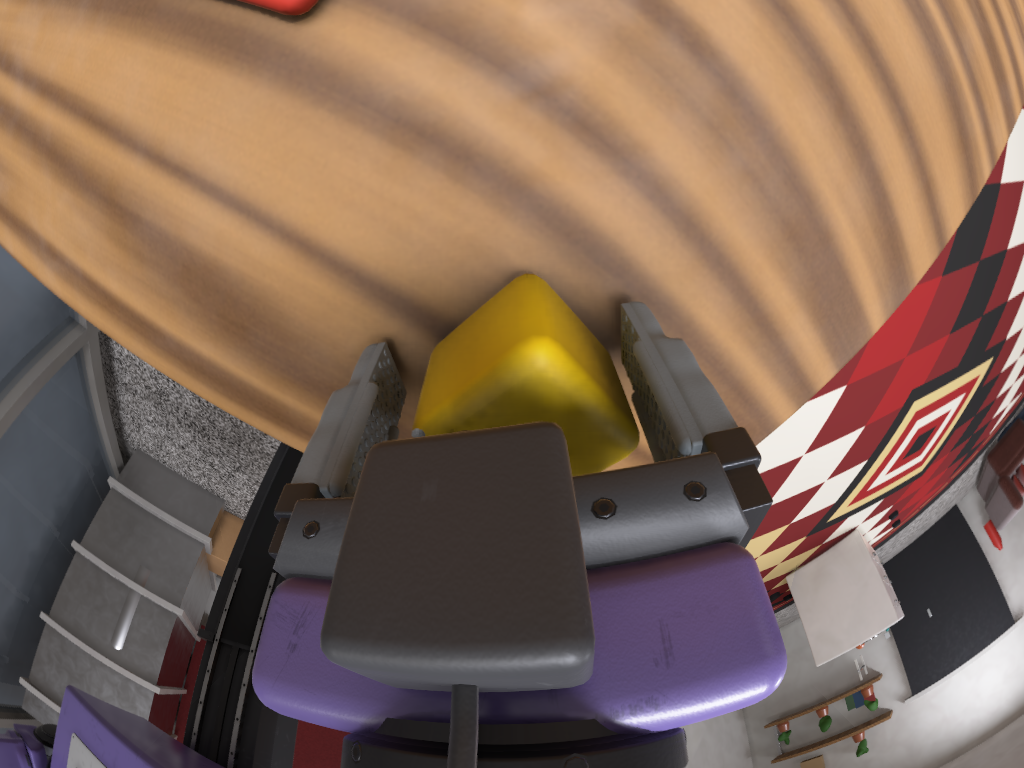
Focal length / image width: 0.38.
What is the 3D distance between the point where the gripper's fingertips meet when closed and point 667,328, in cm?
7.4

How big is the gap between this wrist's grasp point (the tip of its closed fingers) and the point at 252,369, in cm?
13.4

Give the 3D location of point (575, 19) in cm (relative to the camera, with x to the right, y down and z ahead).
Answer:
(2.1, -12.1, 8.7)

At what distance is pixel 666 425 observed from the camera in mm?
107

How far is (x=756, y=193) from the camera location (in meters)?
0.123

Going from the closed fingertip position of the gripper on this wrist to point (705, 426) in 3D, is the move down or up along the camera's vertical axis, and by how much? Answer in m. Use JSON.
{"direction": "down", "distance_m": 0.025}

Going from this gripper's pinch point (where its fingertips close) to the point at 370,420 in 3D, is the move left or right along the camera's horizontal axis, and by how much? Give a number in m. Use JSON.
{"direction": "left", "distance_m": 0.047}

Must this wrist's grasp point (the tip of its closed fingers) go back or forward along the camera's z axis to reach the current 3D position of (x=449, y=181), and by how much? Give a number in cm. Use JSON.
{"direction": "back", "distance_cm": 3.3}

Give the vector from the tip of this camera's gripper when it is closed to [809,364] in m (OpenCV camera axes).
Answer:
(0.174, 0.003, 0.020)

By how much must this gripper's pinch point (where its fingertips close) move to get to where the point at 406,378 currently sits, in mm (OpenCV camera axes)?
(-47, 11, 20)

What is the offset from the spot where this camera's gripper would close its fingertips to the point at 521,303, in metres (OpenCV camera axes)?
(0.006, -0.012, -0.035)

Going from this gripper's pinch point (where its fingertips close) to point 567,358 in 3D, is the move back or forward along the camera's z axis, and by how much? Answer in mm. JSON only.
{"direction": "back", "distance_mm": 51}

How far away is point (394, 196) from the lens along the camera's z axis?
127mm

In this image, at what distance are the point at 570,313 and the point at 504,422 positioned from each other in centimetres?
5.4

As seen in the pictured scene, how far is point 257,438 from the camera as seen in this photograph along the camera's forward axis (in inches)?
50.51

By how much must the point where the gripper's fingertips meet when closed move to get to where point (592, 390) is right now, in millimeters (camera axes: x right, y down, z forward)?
(26, 16, -46)

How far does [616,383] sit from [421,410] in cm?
7.0

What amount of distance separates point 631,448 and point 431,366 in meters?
0.079

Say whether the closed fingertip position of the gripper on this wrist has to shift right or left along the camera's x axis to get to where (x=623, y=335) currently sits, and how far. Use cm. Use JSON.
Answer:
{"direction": "right", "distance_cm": 4.6}

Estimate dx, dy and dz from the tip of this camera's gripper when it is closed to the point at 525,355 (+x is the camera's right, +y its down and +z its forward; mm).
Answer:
(6, 6, -55)
